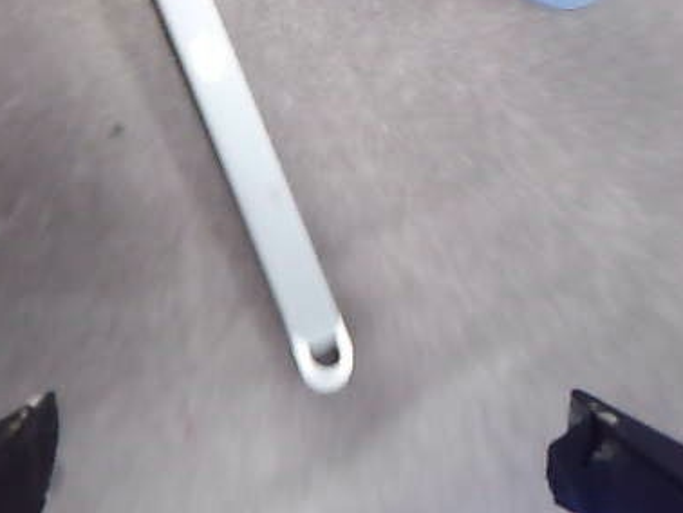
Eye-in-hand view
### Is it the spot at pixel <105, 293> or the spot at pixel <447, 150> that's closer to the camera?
the spot at pixel <105, 293>

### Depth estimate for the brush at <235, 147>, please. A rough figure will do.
~29 centimeters

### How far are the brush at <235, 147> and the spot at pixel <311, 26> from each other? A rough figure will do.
~7 centimeters

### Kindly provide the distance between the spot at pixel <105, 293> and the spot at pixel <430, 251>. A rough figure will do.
~12 centimeters

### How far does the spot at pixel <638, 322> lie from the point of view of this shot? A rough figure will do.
~32 centimeters

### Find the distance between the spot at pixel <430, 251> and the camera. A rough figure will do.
~31 centimeters

